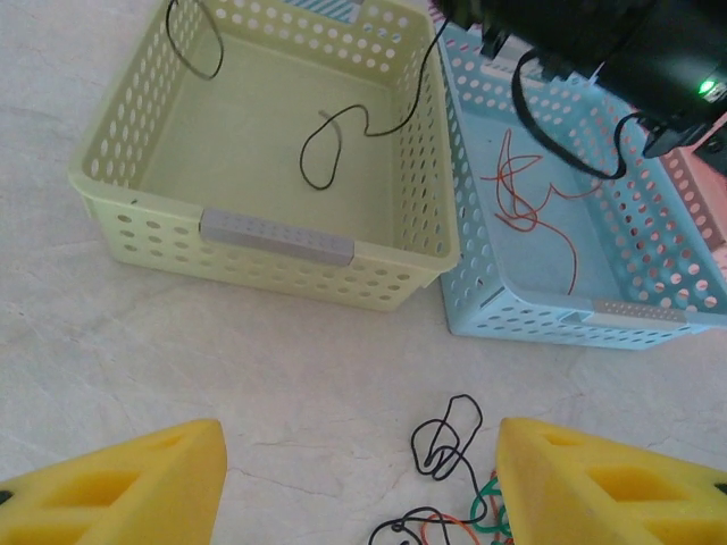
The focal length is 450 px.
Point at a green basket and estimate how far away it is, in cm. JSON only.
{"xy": [273, 240], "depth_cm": 22.6}
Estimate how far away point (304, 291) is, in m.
0.296
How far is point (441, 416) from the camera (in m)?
0.297
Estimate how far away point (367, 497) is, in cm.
25.5
